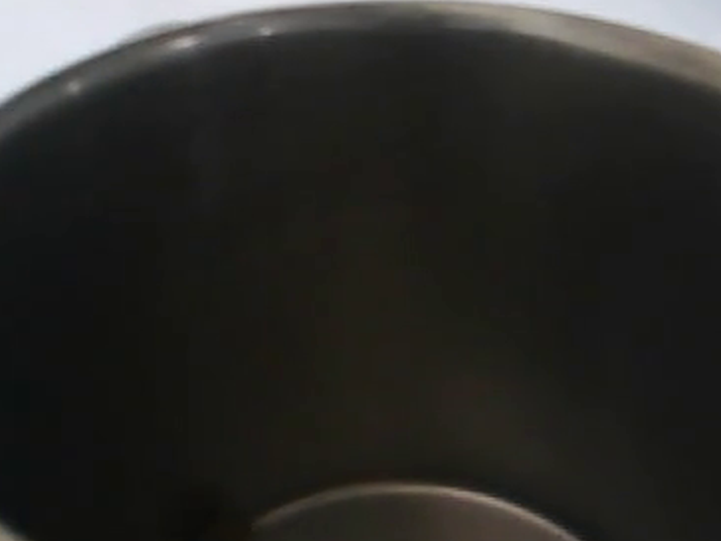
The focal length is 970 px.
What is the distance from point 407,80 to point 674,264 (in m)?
0.038

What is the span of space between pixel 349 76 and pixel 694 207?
0.140ft

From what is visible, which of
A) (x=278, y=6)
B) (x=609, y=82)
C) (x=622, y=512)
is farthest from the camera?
(x=278, y=6)

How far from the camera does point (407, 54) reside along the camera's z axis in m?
0.115

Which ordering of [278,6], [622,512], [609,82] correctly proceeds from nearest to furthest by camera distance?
[609,82], [622,512], [278,6]

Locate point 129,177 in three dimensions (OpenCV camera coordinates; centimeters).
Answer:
(-2.6, -1.0, 10.9)

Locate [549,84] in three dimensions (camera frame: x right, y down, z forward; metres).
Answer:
(0.022, -0.022, 0.113)

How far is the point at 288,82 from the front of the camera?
0.375 feet

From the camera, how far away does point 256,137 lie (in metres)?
0.116

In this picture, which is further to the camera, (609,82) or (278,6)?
(278,6)

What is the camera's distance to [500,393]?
5.43 inches

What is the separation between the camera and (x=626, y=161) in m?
0.114

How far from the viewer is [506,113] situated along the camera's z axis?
0.116 meters

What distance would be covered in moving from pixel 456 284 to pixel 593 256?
1.9 cm

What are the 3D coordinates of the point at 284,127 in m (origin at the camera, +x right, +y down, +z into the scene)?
(-0.009, -0.017, 0.117)

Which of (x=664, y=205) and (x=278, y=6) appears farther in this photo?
(x=278, y=6)

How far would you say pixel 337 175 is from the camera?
0.122 meters

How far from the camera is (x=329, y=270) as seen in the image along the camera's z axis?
12.8cm

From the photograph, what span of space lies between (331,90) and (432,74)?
1.2cm

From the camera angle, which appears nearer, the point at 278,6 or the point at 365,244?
the point at 365,244

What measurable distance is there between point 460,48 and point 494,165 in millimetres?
15

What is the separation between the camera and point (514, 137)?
0.386 feet
